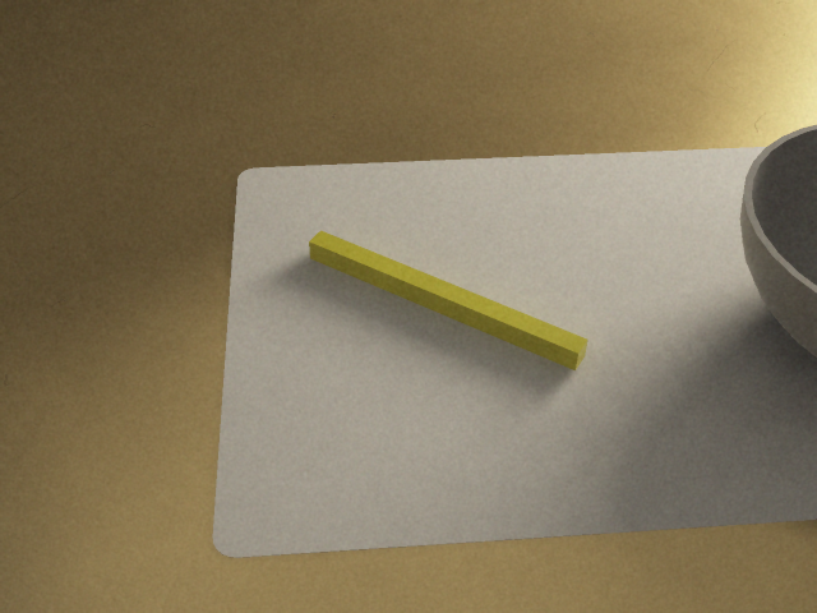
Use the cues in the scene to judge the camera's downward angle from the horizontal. about 44 deg
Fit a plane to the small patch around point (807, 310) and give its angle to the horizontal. about 79 deg
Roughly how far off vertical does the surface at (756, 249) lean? about 7 deg
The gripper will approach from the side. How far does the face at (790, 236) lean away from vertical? about 40 deg
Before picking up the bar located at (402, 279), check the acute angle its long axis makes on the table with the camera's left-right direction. about 31 deg
